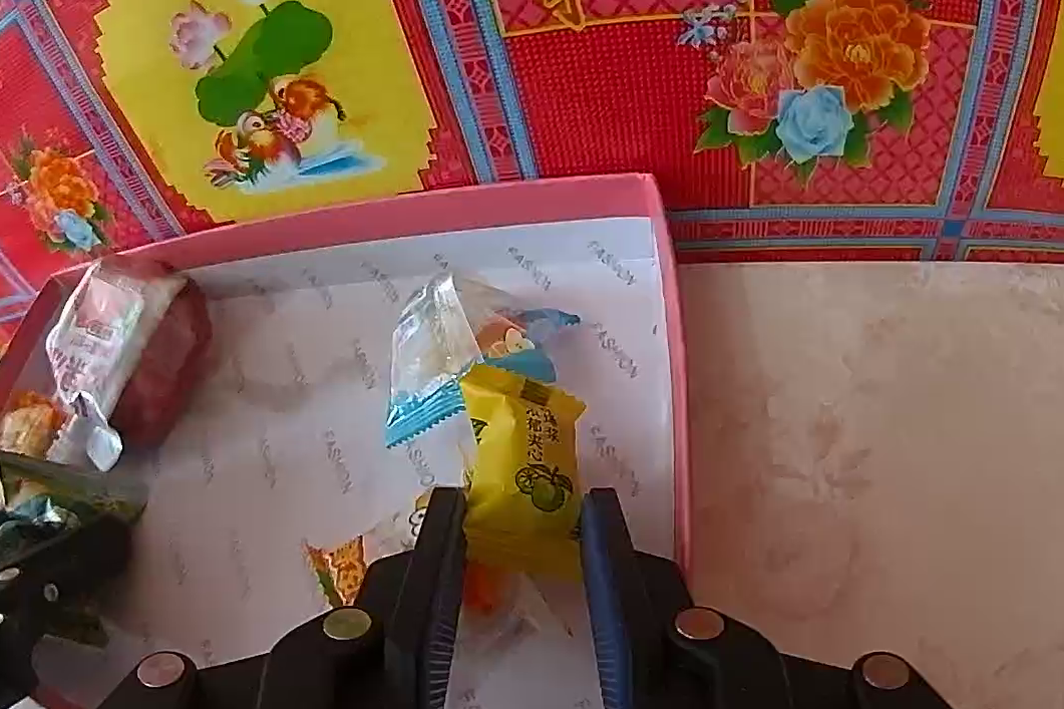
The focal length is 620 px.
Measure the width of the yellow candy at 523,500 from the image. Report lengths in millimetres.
roughly 20 millimetres
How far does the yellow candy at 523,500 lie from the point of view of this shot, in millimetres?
roughly 113 millimetres
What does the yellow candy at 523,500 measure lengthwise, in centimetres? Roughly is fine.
roughly 4 centimetres
